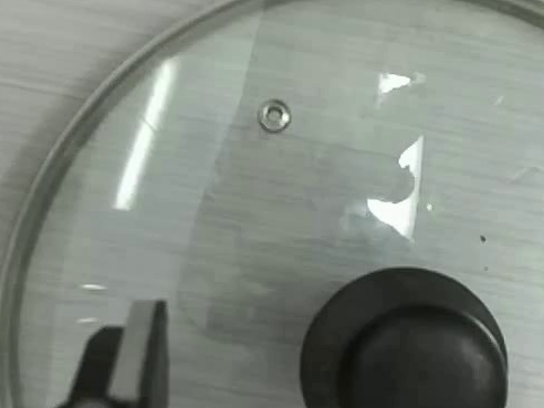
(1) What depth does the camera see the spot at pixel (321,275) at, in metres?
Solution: The depth is 0.279 metres.
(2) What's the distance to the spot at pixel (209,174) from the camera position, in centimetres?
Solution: Depth: 27.7 centimetres.
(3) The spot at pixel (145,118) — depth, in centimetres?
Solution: It's roughly 27.6 centimetres from the lens.
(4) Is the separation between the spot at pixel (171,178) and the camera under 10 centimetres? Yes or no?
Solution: No
